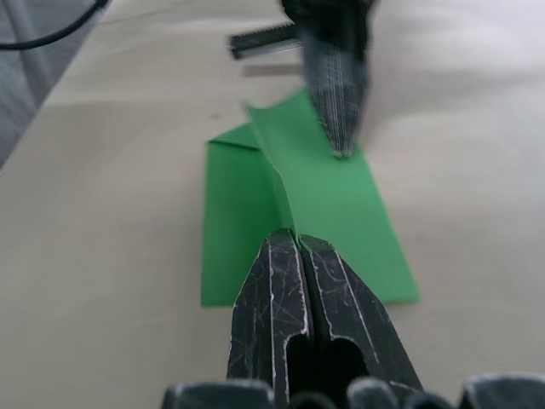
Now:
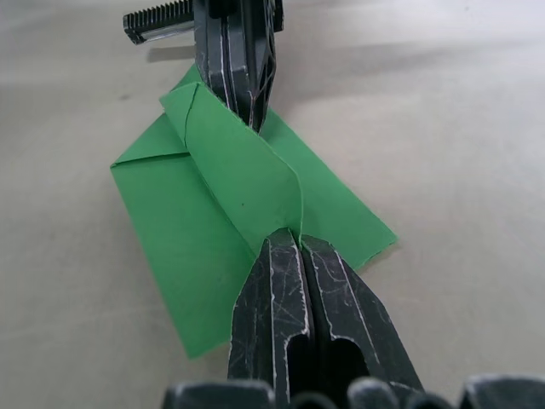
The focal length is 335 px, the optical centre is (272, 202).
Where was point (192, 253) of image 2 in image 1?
hidden
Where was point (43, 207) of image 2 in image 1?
[167, 197]
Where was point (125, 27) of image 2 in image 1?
[227, 47]
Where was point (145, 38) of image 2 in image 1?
[244, 55]
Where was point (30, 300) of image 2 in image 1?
[166, 275]
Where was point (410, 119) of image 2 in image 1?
[497, 136]
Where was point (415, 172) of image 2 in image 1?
[510, 183]
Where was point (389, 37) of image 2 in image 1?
[467, 63]
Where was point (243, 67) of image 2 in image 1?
[350, 83]
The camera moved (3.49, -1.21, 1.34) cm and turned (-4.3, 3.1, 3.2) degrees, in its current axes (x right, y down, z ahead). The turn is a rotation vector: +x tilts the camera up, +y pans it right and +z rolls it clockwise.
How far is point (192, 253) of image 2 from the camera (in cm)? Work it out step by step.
In image 1: hidden, so can't triangulate
Depth by eye ≈ 10.8 cm
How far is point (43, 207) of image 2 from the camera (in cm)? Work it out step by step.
In image 1: (167, 197)
Lens distortion: small
Without the rotation = (167, 197) rotated by (4.3, -3.1, -3.2) degrees = (146, 178)
Disparity in x = 146 - 43 = 103 px
Pixels from centre = 146 - 272 = -126 px
Depth = (focal length · move right - pixels from centre · move ahead) / disparity = (335 · 3.49 - (-126) · 1.34) / 103 = (1169.15 - (-168.84)) / 103 = 1337.99 / 103 = 13.0 cm
